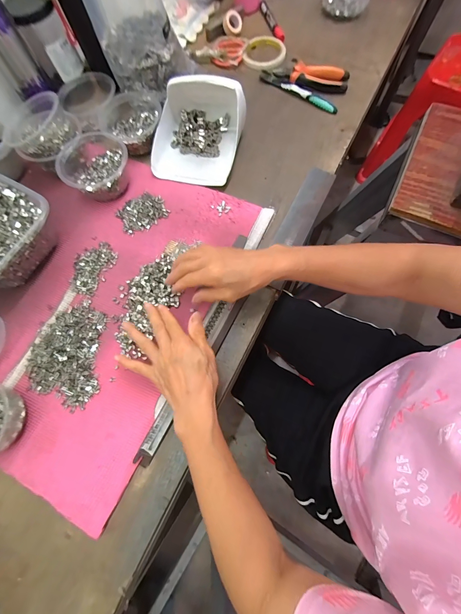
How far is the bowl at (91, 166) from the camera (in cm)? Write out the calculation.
Edge pixels: (55, 165), (127, 165)
Actual span parallel to the image plane ≈ 12.7 cm
Span in the image = 127 − 55 = 72 px
Focal length ≈ 280 px
Distance from the camera = focal length × actual span / span in the image = 280 × 12.7 / 72 = 49.4 cm
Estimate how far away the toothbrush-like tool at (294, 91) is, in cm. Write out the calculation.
Edge pixels: (261, 73), (337, 109)
Actual span parallel to the image plane ≈ 17.2 cm
Span in the image = √((337 − 261)² + (109 − 73)²) = 84 px
Distance from the camera = focal length × actual span / span in the image = 280 × 17.2 / 84 = 57.3 cm
